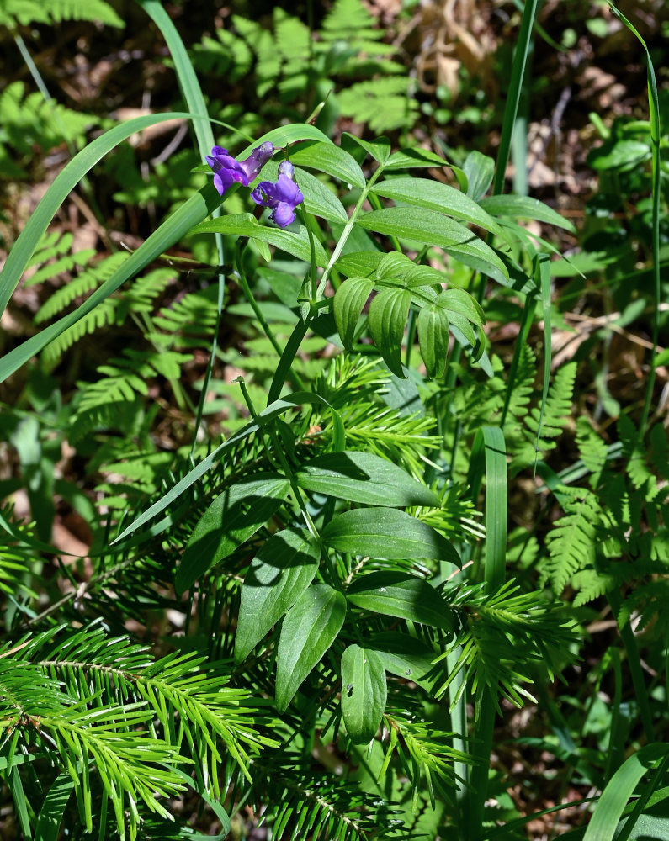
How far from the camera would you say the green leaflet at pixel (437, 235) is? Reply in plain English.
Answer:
The camera's distance to the green leaflet at pixel (437, 235) comes out to 38.1 cm.
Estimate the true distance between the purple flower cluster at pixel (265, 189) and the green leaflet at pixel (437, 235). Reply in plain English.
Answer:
Going straight from the purple flower cluster at pixel (265, 189) to the green leaflet at pixel (437, 235) covers 6.8 cm.
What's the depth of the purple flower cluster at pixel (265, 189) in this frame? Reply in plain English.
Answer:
Measured from the camera, the purple flower cluster at pixel (265, 189) is 37.0 cm away.
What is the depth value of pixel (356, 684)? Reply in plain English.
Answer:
From the lens, pixel (356, 684) is about 35.4 cm away.
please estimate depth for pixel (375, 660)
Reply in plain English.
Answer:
The camera is separated from pixel (375, 660) by 36.5 cm.
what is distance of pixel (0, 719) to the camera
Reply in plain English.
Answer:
The estimated depth of pixel (0, 719) from the camera is 35.8 cm.
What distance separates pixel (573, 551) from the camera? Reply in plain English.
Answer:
The camera sees pixel (573, 551) at a depth of 50.7 cm.
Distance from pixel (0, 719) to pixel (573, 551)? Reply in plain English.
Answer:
The vector from pixel (573, 551) to pixel (0, 719) has a length of 28.7 cm.
